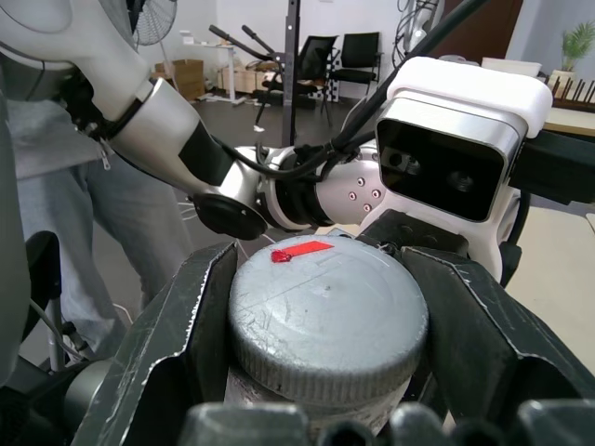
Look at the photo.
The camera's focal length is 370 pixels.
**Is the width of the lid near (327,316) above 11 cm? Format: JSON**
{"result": false}

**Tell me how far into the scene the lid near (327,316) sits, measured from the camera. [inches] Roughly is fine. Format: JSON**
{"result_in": 3}

